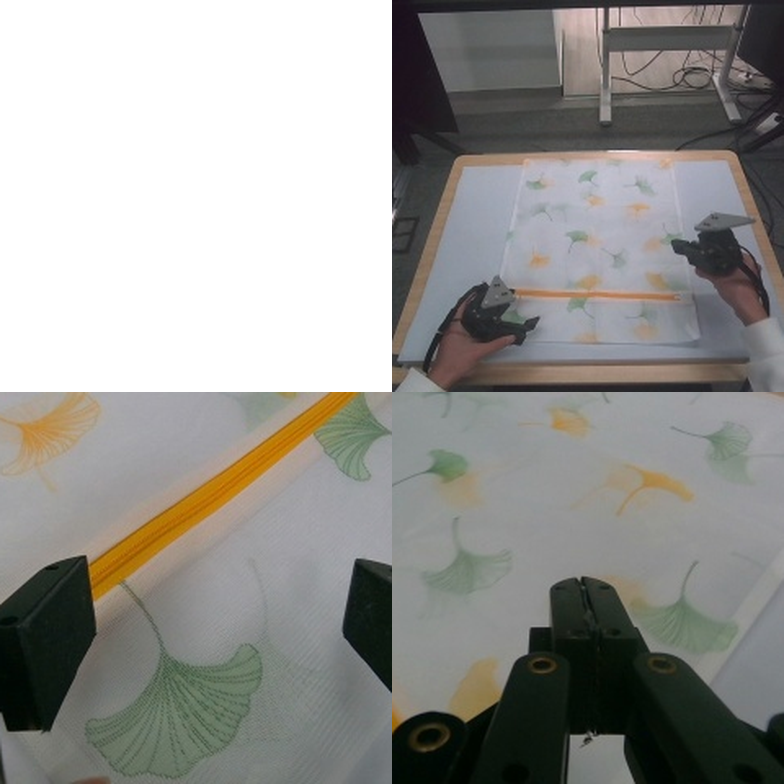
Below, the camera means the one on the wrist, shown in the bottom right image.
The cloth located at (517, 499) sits two hundred fifty-one millimetres from the camera.
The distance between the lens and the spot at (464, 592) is two hundred five millimetres.
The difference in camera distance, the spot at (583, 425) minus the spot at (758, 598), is ninety-four millimetres.
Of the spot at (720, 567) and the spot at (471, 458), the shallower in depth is the spot at (720, 567).
